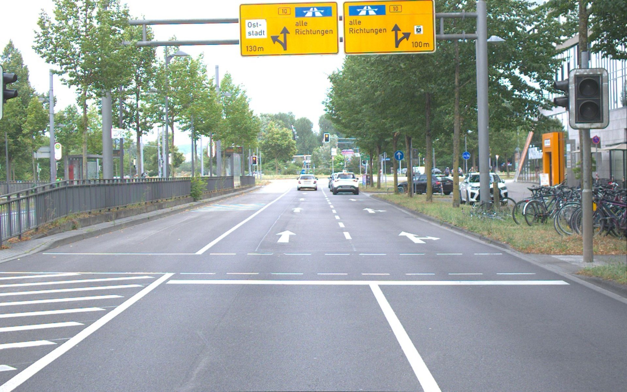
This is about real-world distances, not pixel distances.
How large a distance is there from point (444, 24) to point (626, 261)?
2056 cm

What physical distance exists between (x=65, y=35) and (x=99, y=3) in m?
1.34

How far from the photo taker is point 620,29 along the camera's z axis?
2236cm

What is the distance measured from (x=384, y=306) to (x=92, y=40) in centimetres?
2032

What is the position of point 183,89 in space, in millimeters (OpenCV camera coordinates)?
(-5889, -4710, 51567)

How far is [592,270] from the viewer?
16.4 metres

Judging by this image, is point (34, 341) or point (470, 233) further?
point (470, 233)

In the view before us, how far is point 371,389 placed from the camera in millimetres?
7991

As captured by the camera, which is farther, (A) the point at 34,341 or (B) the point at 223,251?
(B) the point at 223,251

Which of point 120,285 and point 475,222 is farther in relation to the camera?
point 475,222

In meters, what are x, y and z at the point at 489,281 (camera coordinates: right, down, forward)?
(2.52, 1.25, 15.83)

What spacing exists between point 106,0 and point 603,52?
15153 millimetres

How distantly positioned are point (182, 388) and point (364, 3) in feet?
96.8

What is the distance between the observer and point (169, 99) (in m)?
50.5

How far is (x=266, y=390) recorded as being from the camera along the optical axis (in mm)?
7965

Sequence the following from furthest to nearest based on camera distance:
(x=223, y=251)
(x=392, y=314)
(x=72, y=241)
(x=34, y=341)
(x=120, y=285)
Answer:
(x=72, y=241) > (x=223, y=251) > (x=120, y=285) > (x=392, y=314) > (x=34, y=341)

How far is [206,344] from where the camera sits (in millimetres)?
10006

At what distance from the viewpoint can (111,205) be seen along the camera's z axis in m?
31.4

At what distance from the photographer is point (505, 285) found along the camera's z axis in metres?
15.3

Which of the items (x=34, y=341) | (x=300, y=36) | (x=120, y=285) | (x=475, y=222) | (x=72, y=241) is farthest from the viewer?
(x=300, y=36)

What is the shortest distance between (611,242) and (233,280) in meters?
8.88

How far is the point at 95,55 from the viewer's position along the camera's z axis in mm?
32669

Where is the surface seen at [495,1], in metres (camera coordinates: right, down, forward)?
(5.99, -6.14, 36.40)
